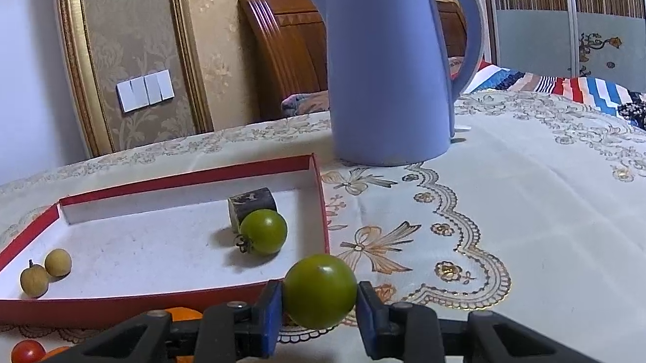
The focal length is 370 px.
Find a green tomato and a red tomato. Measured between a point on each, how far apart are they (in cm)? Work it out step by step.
Green tomato: pixel (319, 288), depth ≈ 12.9 cm
Red tomato: pixel (27, 352), depth ≈ 16.3 cm
Offset across the image ≈ 19.8 cm
Depth offset = 16.3 - 12.9 = 3.4 cm
Total distance = √(offset across the image² + depth offset²) = √(19.8² + 3.4²) = 20.1 cm
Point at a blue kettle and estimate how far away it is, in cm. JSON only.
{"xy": [393, 93], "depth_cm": 37.6}
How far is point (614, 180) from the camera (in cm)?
28.4
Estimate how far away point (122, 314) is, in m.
0.20
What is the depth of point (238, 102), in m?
1.25
